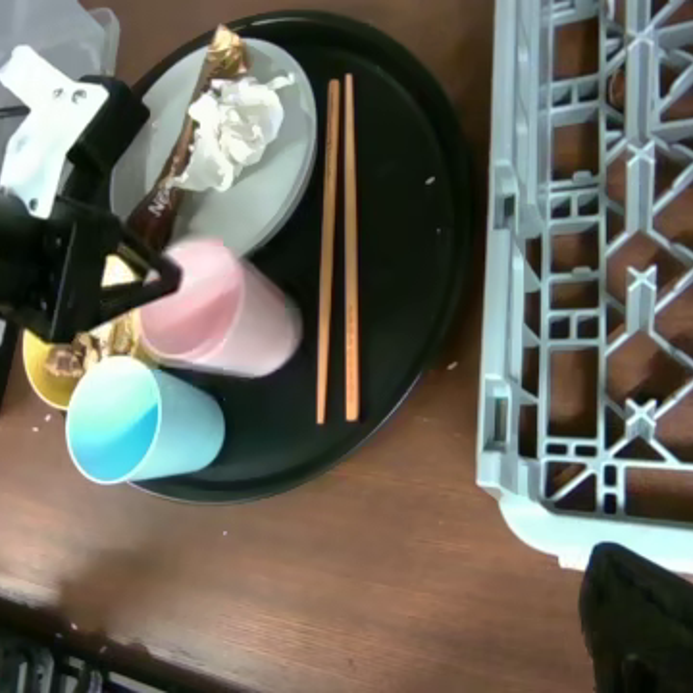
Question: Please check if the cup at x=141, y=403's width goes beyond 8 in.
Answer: no

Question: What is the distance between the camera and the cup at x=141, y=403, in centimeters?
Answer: Somewhere near 41.4 cm.

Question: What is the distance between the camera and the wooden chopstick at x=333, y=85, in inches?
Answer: Roughly 17.3 in.

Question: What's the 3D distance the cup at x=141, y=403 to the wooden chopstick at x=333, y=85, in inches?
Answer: Around 10.2 in, point to point.

